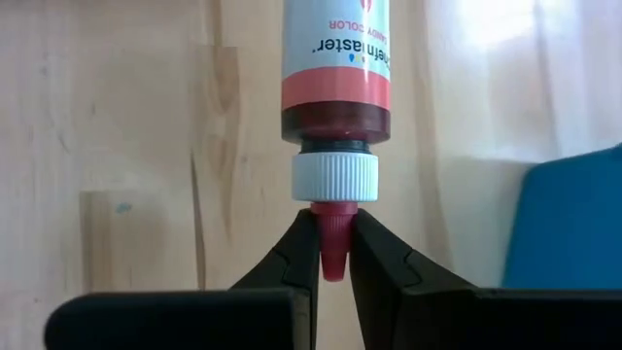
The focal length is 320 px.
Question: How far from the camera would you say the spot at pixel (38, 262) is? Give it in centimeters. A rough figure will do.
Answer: Somewhere near 12 centimeters.

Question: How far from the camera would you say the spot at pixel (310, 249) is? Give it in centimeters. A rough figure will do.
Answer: Somewhere near 8 centimeters.

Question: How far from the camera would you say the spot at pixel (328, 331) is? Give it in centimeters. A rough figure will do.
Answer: Somewhere near 18 centimeters.

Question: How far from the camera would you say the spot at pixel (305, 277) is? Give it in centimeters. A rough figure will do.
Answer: Somewhere near 6 centimeters.

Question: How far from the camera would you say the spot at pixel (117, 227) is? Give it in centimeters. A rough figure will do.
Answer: Somewhere near 13 centimeters.

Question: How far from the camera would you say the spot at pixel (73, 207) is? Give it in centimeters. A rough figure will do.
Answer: Somewhere near 13 centimeters.

